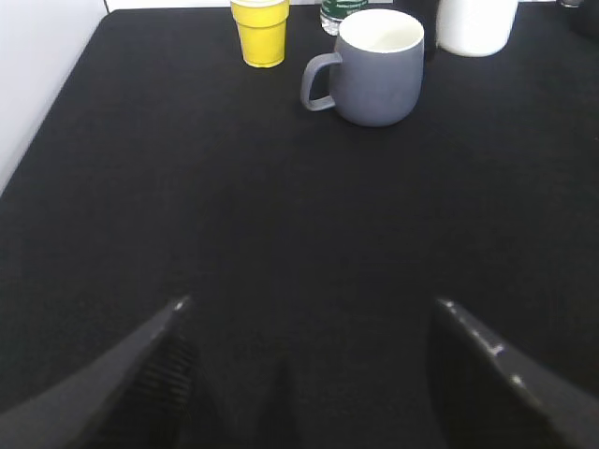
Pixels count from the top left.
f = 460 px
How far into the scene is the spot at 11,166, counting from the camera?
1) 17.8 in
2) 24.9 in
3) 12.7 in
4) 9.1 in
1)
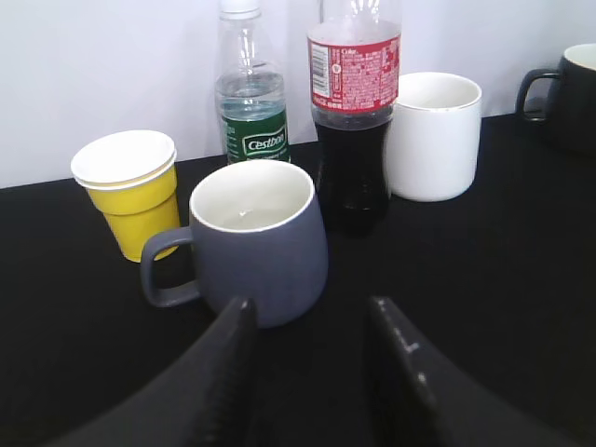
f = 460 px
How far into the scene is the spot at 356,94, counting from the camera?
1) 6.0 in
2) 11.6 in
2)
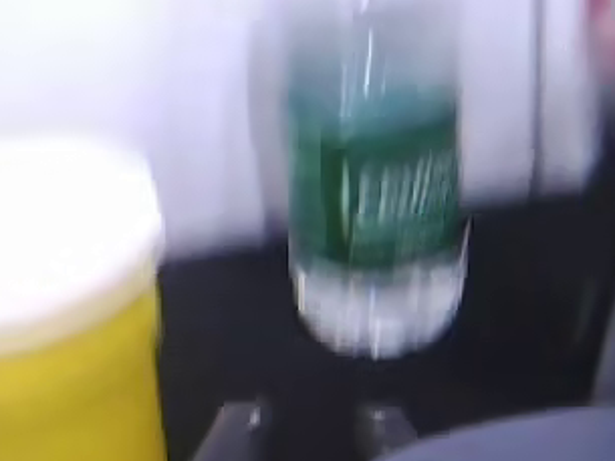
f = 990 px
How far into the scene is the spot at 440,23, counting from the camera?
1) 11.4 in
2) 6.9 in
1)
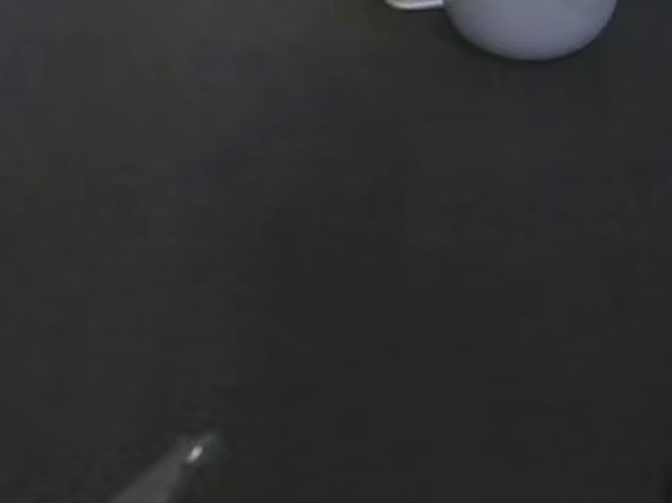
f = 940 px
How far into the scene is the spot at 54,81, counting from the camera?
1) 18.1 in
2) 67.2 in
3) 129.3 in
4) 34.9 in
1)
